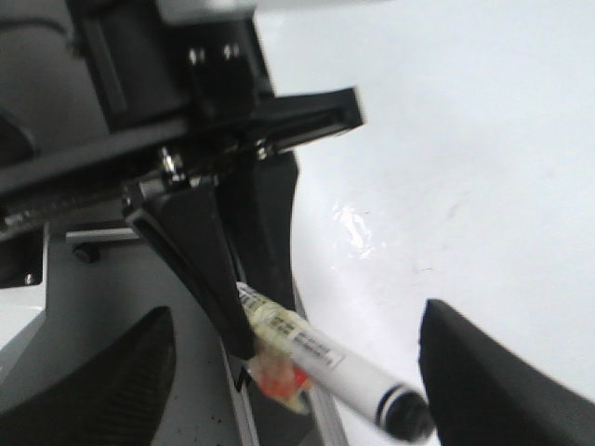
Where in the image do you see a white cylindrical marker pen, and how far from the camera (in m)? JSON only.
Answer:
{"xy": [325, 359], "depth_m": 0.121}

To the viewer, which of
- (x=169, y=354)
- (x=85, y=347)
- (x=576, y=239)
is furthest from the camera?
(x=85, y=347)

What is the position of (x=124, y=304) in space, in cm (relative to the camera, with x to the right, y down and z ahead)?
(-50.7, 26.1, 131.1)

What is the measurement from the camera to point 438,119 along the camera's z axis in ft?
1.361

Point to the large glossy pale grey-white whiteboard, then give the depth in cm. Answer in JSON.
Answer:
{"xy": [465, 139], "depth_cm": 39.3}

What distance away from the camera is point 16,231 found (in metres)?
0.155

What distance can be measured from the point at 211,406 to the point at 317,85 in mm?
936

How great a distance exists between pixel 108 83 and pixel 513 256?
0.298m

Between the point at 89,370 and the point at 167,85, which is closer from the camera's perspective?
the point at 89,370

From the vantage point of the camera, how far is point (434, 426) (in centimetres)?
10.6

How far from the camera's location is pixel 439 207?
0.377 m

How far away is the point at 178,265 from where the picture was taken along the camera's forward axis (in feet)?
0.475

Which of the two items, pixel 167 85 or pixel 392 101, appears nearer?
pixel 167 85

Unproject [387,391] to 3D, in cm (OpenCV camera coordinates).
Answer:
(2.0, 4.2, 10.7)

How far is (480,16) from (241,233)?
38.3cm

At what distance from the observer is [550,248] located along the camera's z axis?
1.066 feet

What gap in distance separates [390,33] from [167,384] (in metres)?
0.469

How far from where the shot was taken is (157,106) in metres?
0.135

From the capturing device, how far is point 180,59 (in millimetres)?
136
